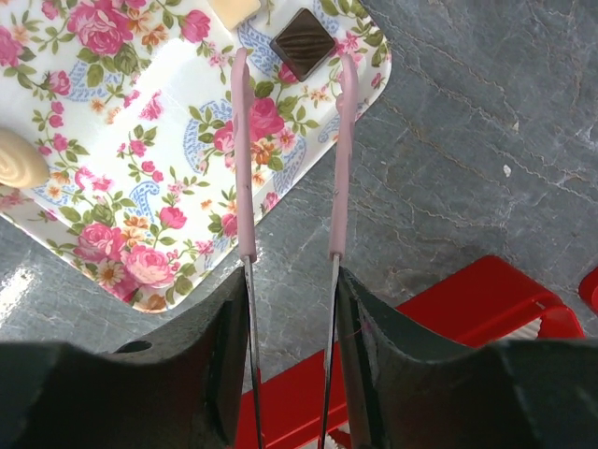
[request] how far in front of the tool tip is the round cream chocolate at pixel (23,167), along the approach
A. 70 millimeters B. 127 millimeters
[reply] A
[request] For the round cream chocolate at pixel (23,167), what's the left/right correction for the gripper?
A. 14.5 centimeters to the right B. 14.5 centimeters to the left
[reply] B
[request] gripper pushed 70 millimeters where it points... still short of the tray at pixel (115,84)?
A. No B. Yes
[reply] B
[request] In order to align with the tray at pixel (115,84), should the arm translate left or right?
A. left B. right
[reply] A
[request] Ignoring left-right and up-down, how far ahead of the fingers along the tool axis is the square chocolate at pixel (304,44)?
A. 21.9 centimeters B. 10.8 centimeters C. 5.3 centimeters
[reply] B
